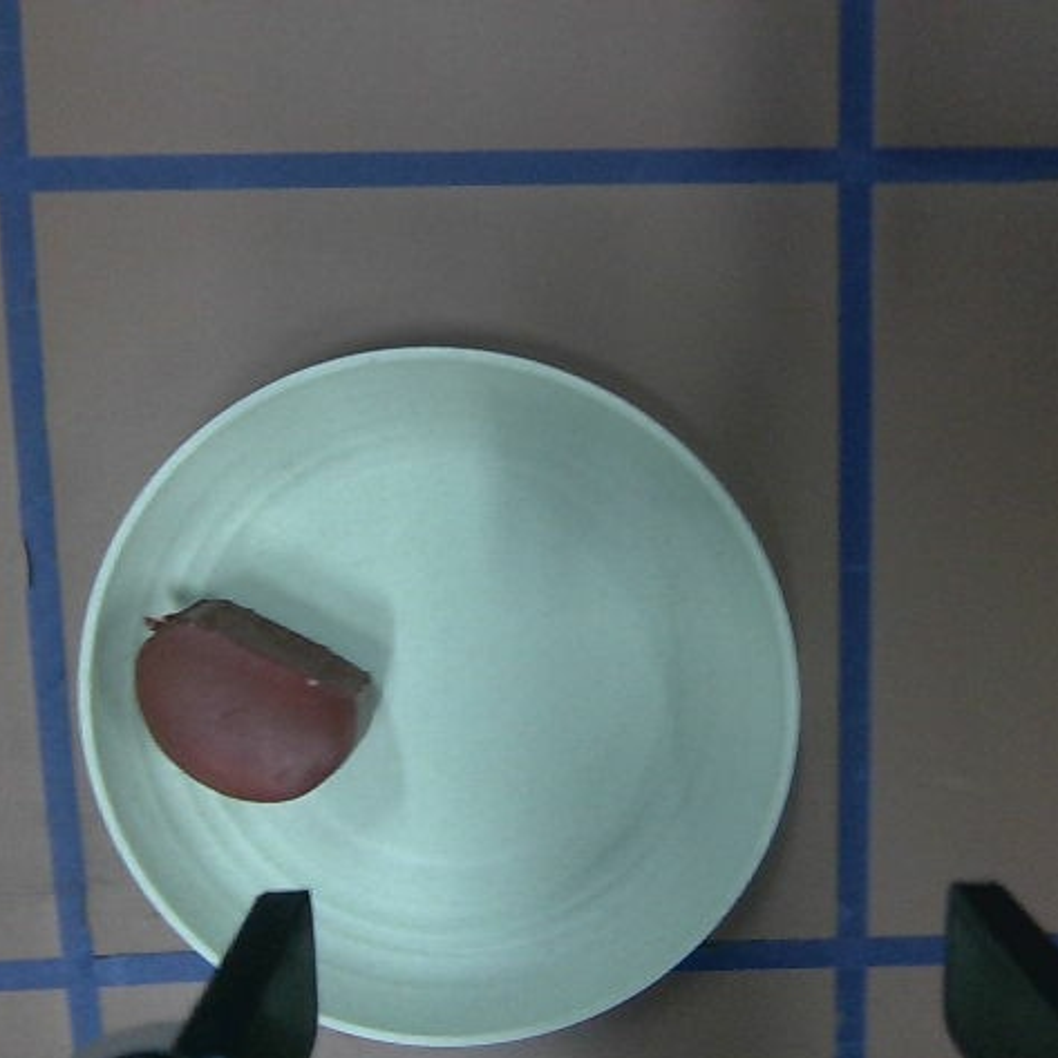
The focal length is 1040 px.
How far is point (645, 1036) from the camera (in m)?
0.328
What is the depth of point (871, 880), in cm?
32.2
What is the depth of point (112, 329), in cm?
29.9
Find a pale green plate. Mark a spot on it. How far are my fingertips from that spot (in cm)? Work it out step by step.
Where the fingertips would meet: pixel (623, 913), depth ≈ 16.0 cm
Pale green plate: pixel (553, 806), depth ≈ 31.4 cm
Forward = object depth - fingertip depth = 31.4 - 16.0 = 15.4 cm
Right of the fingertips ≈ -0.9 cm
Down from the fingertips ≈ 2.3 cm
Straight-line distance = √(forward² + right² + down²) = √(15.4² + (-0.9)² + 2.3²) = 15.6 cm
